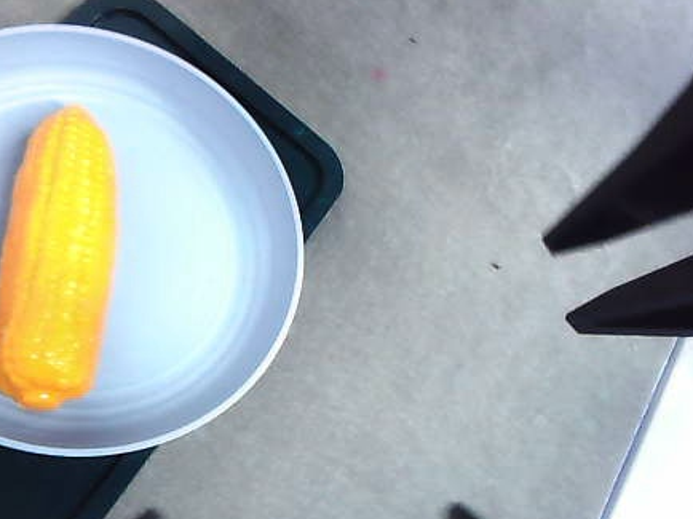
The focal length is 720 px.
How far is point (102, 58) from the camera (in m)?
0.359
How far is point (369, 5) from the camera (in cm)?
45.3
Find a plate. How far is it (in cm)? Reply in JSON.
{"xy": [209, 251], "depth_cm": 37.4}
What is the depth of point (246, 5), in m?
0.424
